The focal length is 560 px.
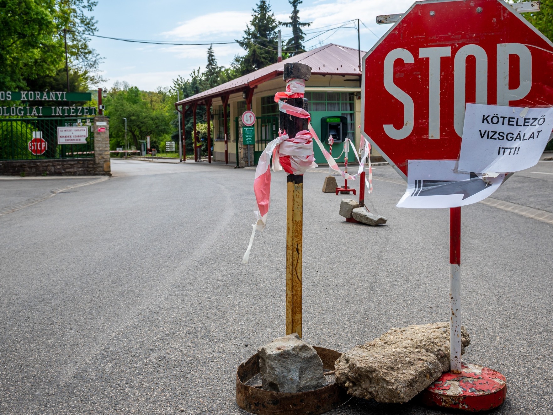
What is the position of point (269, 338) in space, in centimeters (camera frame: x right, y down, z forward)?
(-4, 90, 389)

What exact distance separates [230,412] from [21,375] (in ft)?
4.56

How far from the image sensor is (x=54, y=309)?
4.73 metres

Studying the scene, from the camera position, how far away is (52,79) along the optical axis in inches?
1774

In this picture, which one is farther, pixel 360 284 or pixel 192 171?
pixel 192 171

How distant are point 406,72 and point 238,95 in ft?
110

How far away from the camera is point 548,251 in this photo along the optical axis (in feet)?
21.7

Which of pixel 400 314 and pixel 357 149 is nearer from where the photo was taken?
pixel 400 314

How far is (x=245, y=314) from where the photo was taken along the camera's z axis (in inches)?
176

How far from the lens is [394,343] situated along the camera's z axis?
3.08 meters

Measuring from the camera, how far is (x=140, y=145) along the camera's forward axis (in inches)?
2847

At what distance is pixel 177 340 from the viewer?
393 centimetres

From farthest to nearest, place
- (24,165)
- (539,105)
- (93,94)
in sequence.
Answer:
(93,94)
(24,165)
(539,105)

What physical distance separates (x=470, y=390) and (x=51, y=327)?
3.04 metres

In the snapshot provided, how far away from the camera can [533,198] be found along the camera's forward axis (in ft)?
35.1

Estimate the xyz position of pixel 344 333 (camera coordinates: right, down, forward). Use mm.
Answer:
(478, 880, 3930)

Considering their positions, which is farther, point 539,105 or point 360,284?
point 360,284

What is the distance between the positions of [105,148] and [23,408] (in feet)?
71.7

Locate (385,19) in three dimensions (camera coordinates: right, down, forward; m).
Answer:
(0.57, -0.99, 2.95)

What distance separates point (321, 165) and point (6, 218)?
17.7 metres

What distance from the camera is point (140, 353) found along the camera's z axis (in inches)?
146

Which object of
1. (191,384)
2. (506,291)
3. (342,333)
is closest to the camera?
(191,384)

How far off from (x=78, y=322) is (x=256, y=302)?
4.63ft
